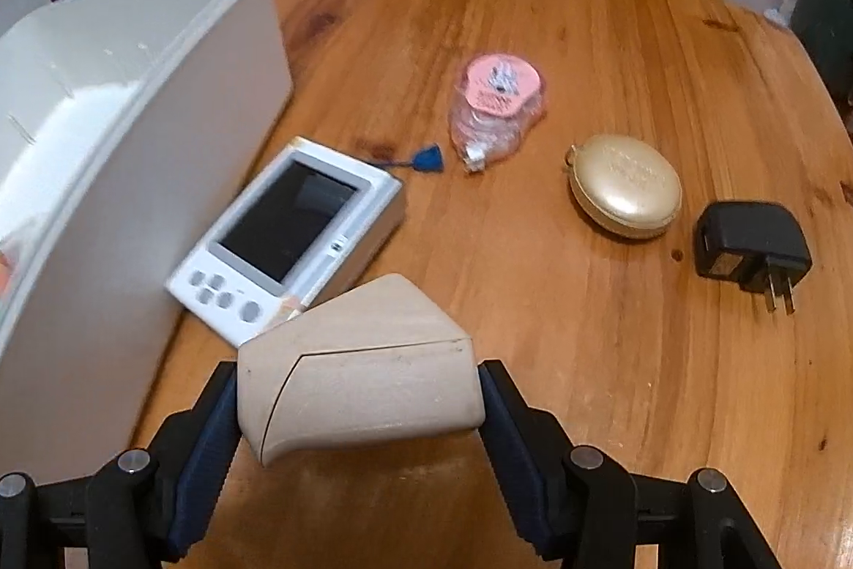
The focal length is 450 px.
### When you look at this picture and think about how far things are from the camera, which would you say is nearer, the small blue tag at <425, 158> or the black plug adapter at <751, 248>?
black plug adapter

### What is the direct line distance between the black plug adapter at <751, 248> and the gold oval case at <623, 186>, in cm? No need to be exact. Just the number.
7

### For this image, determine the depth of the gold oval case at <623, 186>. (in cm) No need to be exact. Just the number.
17

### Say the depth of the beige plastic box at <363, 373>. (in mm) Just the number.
106

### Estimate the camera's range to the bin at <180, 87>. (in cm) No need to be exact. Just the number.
15

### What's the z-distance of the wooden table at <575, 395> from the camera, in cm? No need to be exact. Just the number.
15

